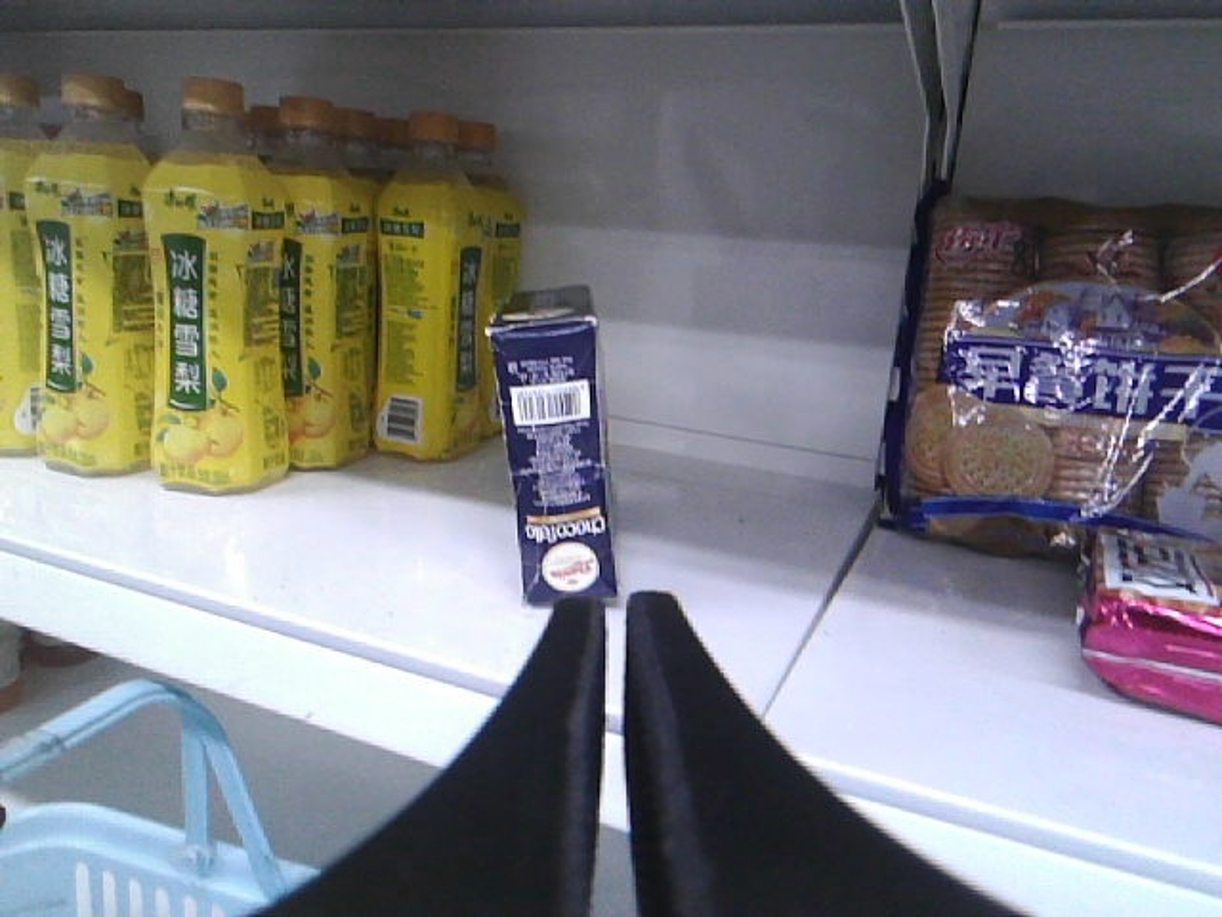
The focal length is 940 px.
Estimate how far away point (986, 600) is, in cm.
42.7
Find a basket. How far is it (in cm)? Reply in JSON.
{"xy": [73, 858], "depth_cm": 46.5}
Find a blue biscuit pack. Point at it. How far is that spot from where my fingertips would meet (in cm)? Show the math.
Where the fingertips would meet: at (612, 668), depth ≈ 12.0 cm
Blue biscuit pack: at (545, 339), depth ≈ 36.8 cm
Ahead = object depth - fingertip depth = 36.8 - 12.0 = 24.8 cm
Right of the fingertips ≈ -2.6 cm
Down from the fingertips ≈ -6.7 cm
Distance = √(ahead² + right² + down²) = √(24.8² + (-2.6)² + (-6.7)²) = 25.8 cm
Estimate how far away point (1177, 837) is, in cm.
26.2
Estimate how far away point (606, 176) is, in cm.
65.8
